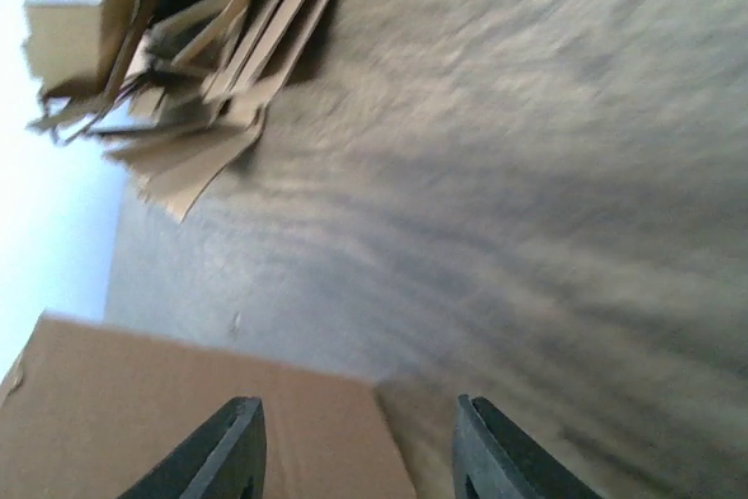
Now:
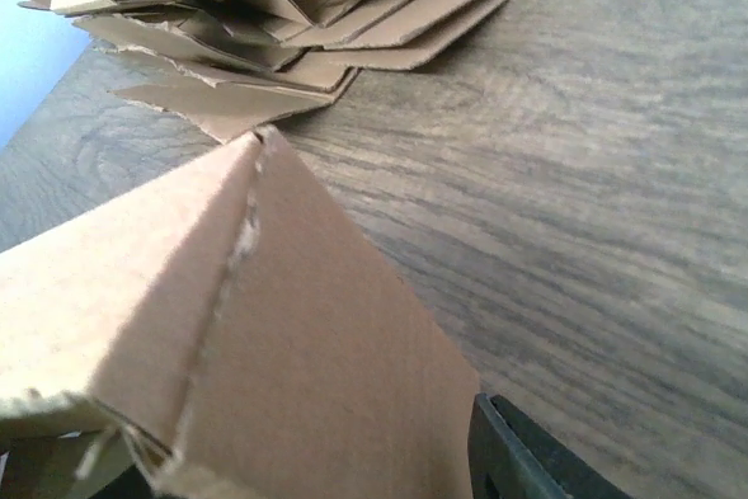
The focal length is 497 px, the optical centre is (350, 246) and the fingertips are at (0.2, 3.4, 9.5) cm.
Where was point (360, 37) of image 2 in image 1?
[242, 73]
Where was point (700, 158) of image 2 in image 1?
[493, 118]
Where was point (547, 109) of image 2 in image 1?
[386, 94]
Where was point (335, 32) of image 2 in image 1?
[230, 72]
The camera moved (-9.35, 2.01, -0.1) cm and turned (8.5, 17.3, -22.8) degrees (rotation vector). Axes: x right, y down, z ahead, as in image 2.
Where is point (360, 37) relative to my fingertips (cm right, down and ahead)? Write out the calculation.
Match in image 1: (242, 73)
Lens distortion: small
Corrected for the turn = (242, 73) rotated by (-8.5, -17.3, 22.8) degrees = (151, 79)
Parallax in x = 151 - 360 = -209 px
Pixels from centre = 151 - 350 = -199 px
Depth = (focal length · move right - pixels from centre · move ahead) / parallax = (497 · (-9.35) - (-199) · (-0.1)) / (-209) = (-4646.95 - 19.9) / (-209) = -4666.85 / (-209) = 22.3 cm
Right of the camera = (x - centre x) · depth / focal length = (360 - 350) · 22.3 / 497 = 0.4 cm
Down from the camera = (y - centre y) · depth / focal length = (37 - 246) · 22.3 / 497 = -9.4 cm
Offset = (right, down, depth) - fingertips = (0.4, -9.4, 22.3) - (0.2, 3.4, 9.5) = (0.2, -12.8, 12.8) cm
Between the fingers? no
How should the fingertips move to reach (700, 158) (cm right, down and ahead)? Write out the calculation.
Match in image 1: (493, 118)
Lens distortion: small
Corrected for the turn = (493, 118) rotated by (-8.5, -17.3, 22.8) degrees = (363, 229)
Parallax in x = 363 - 700 = -337 px
Pixels from centre = 363 - 350 = 13 px
Depth = (focal length · move right - pixels from centre · move ahead) / parallax = (497 · (-9.35) - 13 · (-0.1)) / (-337) = (-4646.95 - (-1.3)) / (-337) = -4645.65 / (-337) = 13.8 cm
Right of the camera = (x - centre x) · depth / focal length = (700 - 350) · 13.8 / 497 = 9.7 cm
Down from the camera = (y - centre y) · depth / focal length = (158 - 246) · 13.8 / 497 = -2.4 cm
Offset = (right, down, depth) - fingertips = (9.7, -2.4, 13.8) - (0.2, 3.4, 9.5) = (9.5, -5.8, 4.3) cm
Between the fingers? no
